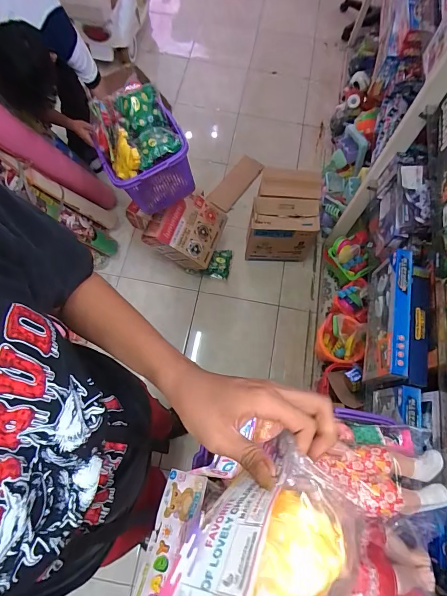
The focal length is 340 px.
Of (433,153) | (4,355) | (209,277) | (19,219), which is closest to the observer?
(4,355)

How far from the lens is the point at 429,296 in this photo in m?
0.88

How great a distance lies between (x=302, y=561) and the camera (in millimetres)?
220

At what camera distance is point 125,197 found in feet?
5.59

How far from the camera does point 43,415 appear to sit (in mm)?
315

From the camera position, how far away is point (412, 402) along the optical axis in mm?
795

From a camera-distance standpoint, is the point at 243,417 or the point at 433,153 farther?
the point at 433,153

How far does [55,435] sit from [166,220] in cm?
112.7

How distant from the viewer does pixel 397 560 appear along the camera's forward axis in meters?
0.54

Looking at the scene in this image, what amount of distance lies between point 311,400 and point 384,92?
1434 millimetres

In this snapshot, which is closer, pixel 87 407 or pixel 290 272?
pixel 87 407

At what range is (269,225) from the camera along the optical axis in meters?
1.44

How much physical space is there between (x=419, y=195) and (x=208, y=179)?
1.12 meters

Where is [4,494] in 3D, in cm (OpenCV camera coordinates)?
(-17.9, 16.1, 27.7)

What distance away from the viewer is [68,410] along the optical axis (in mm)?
343

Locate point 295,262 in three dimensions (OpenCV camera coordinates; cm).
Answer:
(35.6, -17.5, 168.2)

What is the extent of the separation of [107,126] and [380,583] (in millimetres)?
1359

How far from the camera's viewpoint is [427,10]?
1.09 m

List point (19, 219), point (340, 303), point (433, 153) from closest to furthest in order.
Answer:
point (19, 219) < point (433, 153) < point (340, 303)

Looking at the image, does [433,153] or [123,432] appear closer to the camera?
[123,432]

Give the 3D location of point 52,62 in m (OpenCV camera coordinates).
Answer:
(-0.542, -0.744, 1.069)

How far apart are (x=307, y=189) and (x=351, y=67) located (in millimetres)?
784

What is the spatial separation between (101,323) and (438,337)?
31.35 inches
